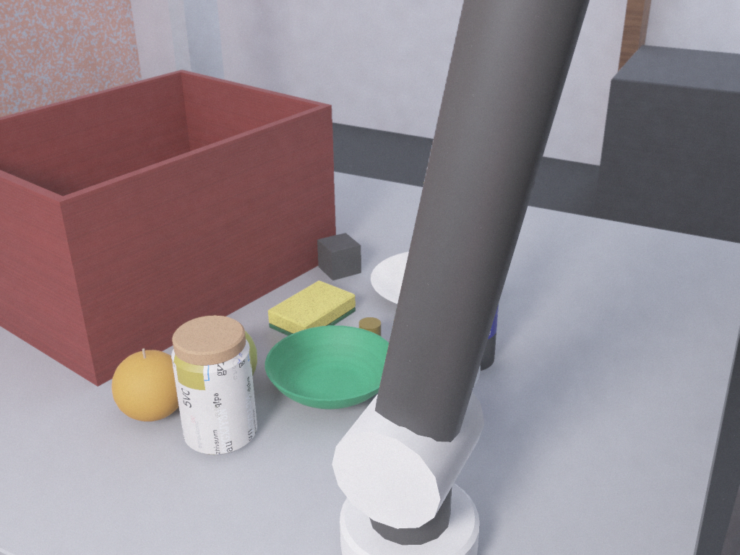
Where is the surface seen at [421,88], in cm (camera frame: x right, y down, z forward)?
(21.4, -78.4, 341.4)

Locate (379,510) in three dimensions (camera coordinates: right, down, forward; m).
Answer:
(0.007, 0.177, 0.626)

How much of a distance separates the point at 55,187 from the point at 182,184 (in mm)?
300

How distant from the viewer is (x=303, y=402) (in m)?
0.833

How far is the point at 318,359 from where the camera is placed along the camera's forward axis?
0.930 meters

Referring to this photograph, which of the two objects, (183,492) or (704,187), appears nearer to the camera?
(183,492)

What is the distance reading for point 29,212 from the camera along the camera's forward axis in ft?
2.782

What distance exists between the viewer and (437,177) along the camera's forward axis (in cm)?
49.9

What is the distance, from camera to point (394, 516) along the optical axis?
62.1 cm

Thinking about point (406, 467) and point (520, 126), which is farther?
point (406, 467)

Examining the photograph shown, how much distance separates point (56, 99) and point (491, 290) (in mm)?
3579

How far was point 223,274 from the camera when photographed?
3.301 ft

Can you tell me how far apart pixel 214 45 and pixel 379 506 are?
196.2cm

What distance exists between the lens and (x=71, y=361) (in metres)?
0.922

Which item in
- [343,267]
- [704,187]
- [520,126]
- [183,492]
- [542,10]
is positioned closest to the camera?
[542,10]

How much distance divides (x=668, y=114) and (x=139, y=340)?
1.968m

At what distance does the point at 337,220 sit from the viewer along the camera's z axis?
1.282m
